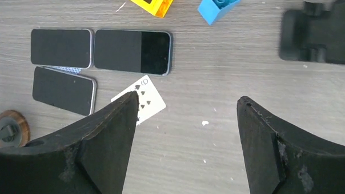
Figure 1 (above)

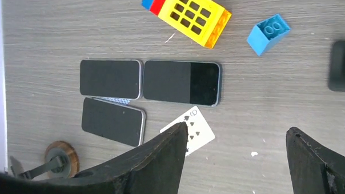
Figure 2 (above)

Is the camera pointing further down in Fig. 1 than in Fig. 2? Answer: Yes.
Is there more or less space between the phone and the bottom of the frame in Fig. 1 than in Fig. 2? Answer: More.
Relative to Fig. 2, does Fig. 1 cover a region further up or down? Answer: Down.
